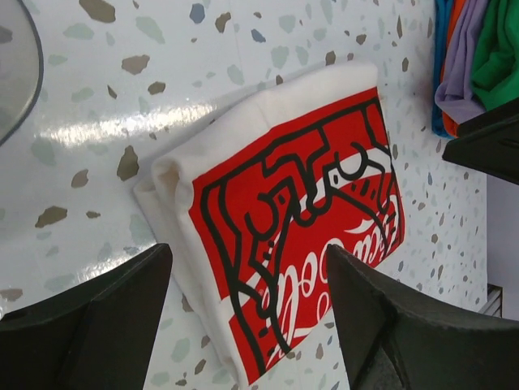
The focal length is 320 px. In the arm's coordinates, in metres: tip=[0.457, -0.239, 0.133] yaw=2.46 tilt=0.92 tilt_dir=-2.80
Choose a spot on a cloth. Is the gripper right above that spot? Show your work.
Cloth: pixel (289, 176)
Going straight down, the gripper lands at: (187, 225)
Error right in the picture ≈ 0.104 m
Error up in the picture ≈ 0.030 m
Picture right, in the arm's axes = (cos(yaw), sin(yaw)) = (cos(2.46), sin(2.46)) = (-0.777, 0.630)
Picture up, in the arm's axes = (-sin(yaw), cos(yaw)) = (-0.630, -0.777)
Move = error right × picture right + error up × picture up = 0.104 × (-0.777, 0.630) + 0.030 × (-0.630, -0.777) = (-0.100, 0.042) m
Target = tip + move = (0.457, -0.239) + (-0.100, 0.042) = (0.357, -0.197) m
Distance to move = √((-0.100)² + 0.042²) = 0.108 m
Lined up (within 0.02 m)? 0.108 ≥ 0.02, so no
